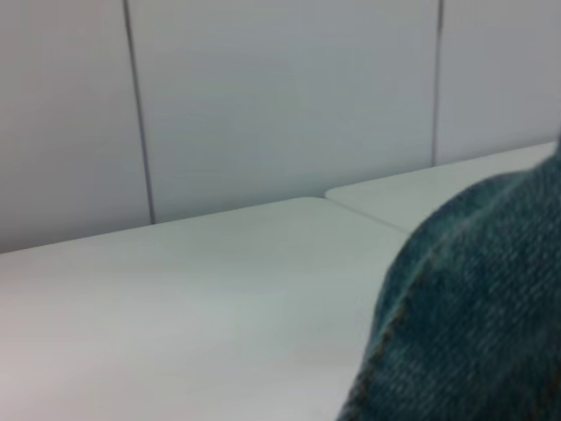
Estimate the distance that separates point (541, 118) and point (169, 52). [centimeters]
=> Approximately 51.7 cm
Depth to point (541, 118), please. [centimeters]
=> Approximately 84.5 cm
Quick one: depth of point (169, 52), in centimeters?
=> Approximately 59.8 cm
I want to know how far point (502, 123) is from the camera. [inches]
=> Approximately 32.4 in
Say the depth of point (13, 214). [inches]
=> Approximately 23.3 in
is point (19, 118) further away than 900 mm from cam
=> No
